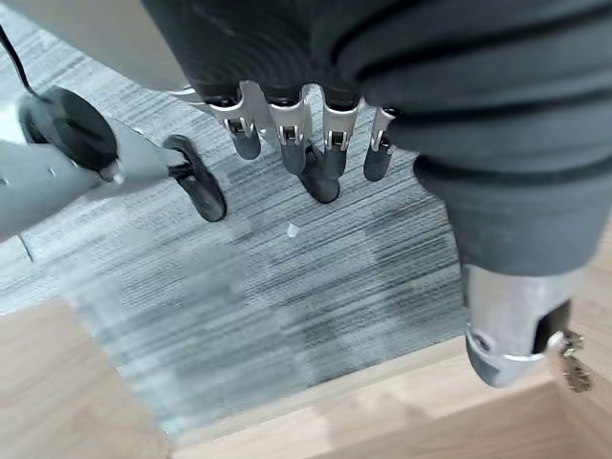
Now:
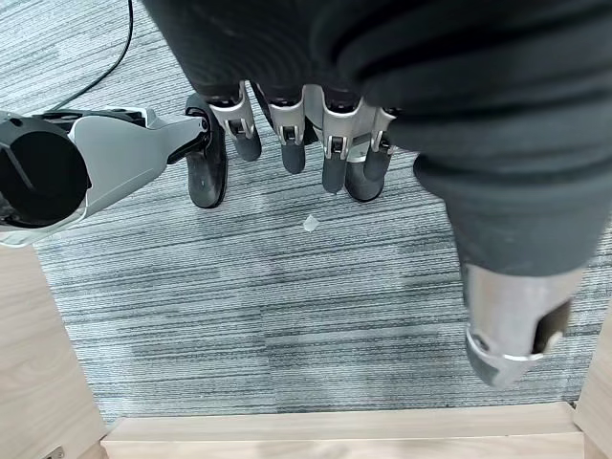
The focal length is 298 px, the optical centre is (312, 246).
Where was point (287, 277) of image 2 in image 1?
[286, 277]
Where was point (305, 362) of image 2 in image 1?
[318, 341]
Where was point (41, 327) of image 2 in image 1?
[97, 372]
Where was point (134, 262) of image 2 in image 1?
[158, 299]
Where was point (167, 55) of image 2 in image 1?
[145, 129]
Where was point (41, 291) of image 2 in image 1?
[87, 344]
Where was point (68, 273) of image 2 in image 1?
[105, 324]
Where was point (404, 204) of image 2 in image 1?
[359, 197]
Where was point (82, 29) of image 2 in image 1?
hidden
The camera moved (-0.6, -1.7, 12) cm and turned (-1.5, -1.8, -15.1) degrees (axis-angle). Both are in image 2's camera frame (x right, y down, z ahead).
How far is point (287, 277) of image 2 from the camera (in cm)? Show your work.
Match in image 1: (286, 277)
Lens distortion: small
With the camera's turn undone = (286, 277) rotated by (1.5, 1.8, 15.1) degrees = (289, 263)
Disparity in y = 263 - 277 = -14 px
Pixels from centre = 263 - 246 = 17 px
Depth = (focal length × move down - pixels from centre × move ahead) / disparity = (298 × (-1.7) - 17 × 12) / (-14) = (-506.6 - 204) / (-14) = -710.6 / (-14) = 50.8 cm
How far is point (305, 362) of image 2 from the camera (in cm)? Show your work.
Match in image 1: (318, 341)
Lens distortion: small
With the camera's turn undone = (318, 341) rotated by (1.5, 1.8, 15.1) degrees = (303, 332)
Disparity in y = 332 - 362 = -30 px
Pixels from centre = 332 - 246 = 86 px
Depth = (focal length × move down - pixels from centre × move ahead) / disparity = (298 × (-1.7) - 86 × 12) / (-30) = (-506.6 - 1032) / (-30) = -1538.6 / (-30) = 51.3 cm
